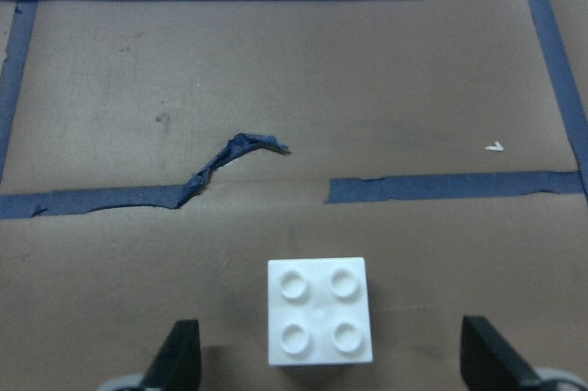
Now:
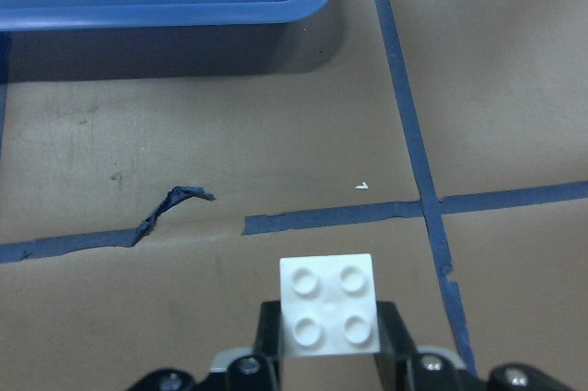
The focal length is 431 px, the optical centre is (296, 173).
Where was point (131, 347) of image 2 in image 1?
hidden
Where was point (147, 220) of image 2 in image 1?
[200, 174]
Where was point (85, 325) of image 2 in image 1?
[108, 310]
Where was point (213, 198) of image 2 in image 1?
[288, 151]
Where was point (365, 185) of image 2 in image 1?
[498, 146]
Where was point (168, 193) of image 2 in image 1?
[229, 142]
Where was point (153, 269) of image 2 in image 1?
[203, 240]
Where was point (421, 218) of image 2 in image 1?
[581, 196]
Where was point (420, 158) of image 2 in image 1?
[576, 114]
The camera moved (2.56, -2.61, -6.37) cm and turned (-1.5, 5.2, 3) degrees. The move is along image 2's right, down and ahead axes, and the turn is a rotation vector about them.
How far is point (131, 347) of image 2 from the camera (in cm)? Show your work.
In image 1: hidden, so can't triangulate
Depth by eye ≈ 21.1 cm
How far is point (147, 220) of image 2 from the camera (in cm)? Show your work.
In image 1: (200, 174)
Lens distortion: small
Without the rotation = (200, 174) rotated by (1.5, -5.2, -3) degrees = (158, 169)
Disparity in y = 169 - 220 = -51 px
Pixels from centre = 169 - 173 = -4 px
Depth = (focal length × move down - pixels from centre × move ahead) / disparity = (431 × (-2.61) - (-4) × (-6.37)) / (-51) = (-1124.91 - 25.48) / (-51) = -1150.39 / (-51) = 22.6 cm
